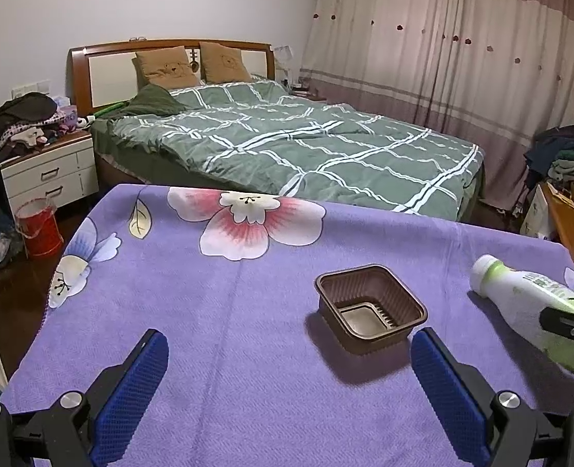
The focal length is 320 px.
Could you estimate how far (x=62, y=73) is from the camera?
1.436 metres

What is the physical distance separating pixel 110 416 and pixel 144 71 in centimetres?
220.7

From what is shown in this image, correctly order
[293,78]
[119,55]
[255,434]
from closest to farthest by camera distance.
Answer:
[255,434] < [119,55] < [293,78]

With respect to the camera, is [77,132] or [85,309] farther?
[77,132]

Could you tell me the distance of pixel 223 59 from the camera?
86.43 inches

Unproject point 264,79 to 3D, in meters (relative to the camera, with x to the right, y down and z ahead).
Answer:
(-0.199, -1.372, 2.590)

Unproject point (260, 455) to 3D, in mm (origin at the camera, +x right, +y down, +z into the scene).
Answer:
(-14, 117, 137)

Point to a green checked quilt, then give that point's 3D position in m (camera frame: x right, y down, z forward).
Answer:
(314, 151), at (0.101, -0.300, 1.129)

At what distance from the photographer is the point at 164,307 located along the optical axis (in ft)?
0.724

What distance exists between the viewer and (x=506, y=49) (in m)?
1.934

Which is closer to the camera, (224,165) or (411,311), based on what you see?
(411,311)

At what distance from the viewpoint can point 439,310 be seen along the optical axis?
24.9 cm

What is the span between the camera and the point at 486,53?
207.1 centimetres

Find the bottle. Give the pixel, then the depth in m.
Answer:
[524,300], 0.205 m

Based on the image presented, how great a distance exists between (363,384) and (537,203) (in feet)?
6.589

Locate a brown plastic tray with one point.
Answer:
(367, 308)

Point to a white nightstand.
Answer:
[47,172]

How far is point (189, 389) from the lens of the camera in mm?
167

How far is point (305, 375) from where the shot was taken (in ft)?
0.614

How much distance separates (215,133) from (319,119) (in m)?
0.697

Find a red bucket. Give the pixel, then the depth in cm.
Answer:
(39, 229), 121.1 cm

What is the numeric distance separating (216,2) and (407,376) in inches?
111.05
